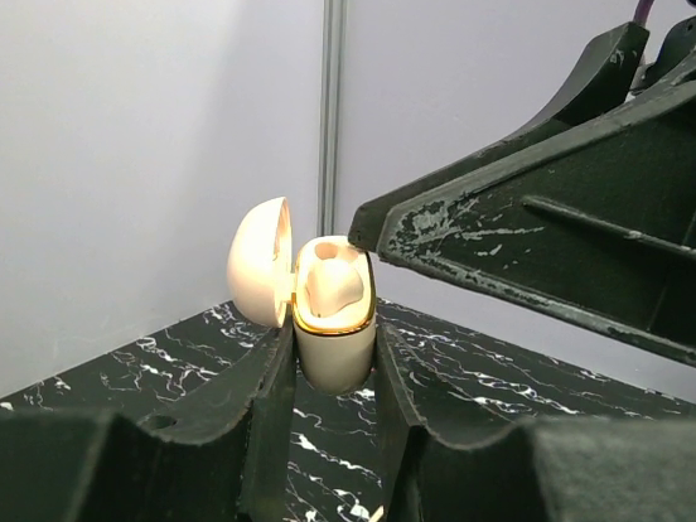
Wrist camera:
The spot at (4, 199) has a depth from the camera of 55.0 cm.
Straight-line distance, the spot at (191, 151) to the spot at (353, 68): 36.0 cm.
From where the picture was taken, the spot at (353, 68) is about 91.9 cm away.
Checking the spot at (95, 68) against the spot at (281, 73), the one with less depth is the spot at (95, 68).
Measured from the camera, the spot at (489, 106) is 78.9 cm away.
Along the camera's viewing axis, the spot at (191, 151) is 74.1 cm out.
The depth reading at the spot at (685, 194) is 12.2 cm.
